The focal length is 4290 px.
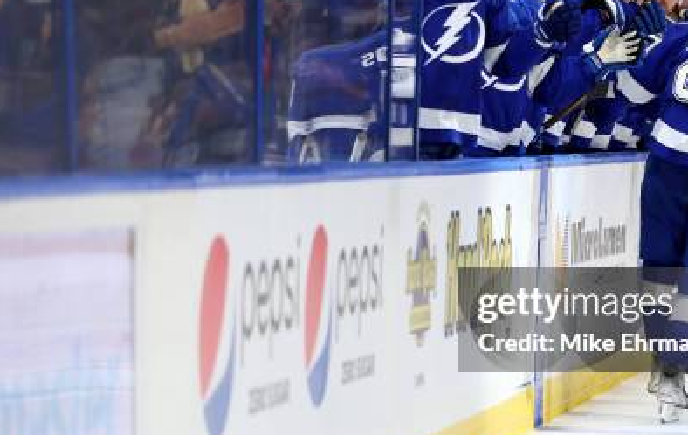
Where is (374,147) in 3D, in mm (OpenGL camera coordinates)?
(84, 191, -11733)

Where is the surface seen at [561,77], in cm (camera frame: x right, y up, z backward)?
(84, 54, -1660)

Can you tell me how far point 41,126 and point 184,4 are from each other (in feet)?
3.46

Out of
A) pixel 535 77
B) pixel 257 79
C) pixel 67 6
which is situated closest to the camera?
pixel 67 6

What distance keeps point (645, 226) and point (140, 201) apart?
23.9 ft

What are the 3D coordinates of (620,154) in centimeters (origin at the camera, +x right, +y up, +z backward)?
(108, 25, -1674)

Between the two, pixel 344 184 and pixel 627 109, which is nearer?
pixel 344 184

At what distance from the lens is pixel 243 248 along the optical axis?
9.37 metres

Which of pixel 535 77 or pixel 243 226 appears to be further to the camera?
pixel 535 77

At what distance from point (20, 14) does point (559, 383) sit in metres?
7.48

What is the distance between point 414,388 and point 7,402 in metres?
4.59

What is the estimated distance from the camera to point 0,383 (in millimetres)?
7354

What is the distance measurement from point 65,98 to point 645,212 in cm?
746

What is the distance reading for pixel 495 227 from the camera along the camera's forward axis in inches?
530

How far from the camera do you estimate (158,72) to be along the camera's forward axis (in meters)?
8.83

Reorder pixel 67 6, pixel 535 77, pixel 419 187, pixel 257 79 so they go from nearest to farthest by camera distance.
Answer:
1. pixel 67 6
2. pixel 257 79
3. pixel 419 187
4. pixel 535 77

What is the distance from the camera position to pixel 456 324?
41.9 ft

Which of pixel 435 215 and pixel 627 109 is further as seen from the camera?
pixel 627 109

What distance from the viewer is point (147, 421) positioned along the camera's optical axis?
8375 mm

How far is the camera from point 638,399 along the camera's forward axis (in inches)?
640

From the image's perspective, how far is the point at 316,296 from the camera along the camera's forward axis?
10296mm

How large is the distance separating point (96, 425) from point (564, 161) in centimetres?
731

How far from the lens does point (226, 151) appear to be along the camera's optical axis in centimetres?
964
